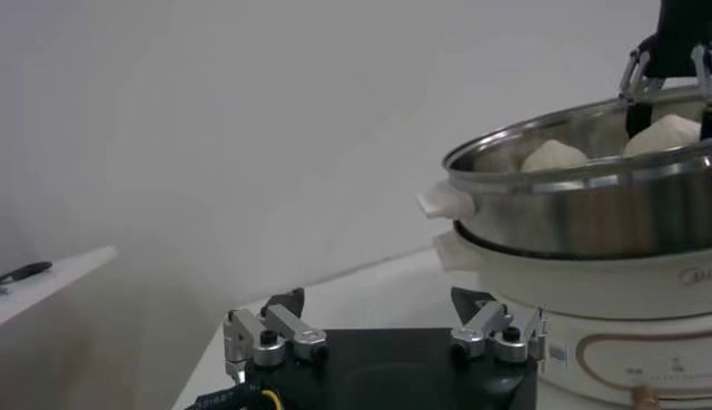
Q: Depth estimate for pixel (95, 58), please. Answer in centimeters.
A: 63 centimeters
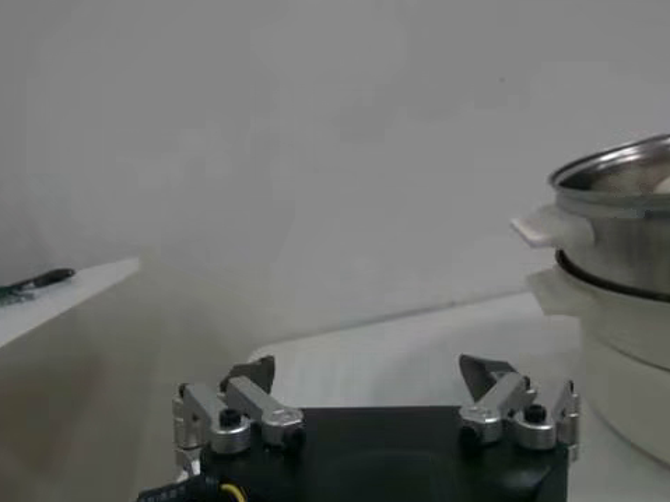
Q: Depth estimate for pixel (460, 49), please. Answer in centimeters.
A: 65 centimeters
